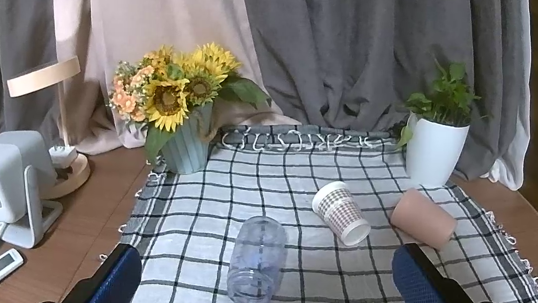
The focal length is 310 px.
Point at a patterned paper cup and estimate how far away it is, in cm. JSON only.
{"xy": [341, 213], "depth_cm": 46.4}
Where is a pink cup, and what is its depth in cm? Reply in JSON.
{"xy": [423, 218], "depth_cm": 44.3}
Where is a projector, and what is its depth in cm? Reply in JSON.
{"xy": [7, 177], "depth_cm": 36.6}
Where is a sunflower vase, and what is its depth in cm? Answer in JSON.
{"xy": [186, 150], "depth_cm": 63.1}
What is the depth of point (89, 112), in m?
0.756
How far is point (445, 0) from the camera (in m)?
0.521
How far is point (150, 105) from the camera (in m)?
0.506
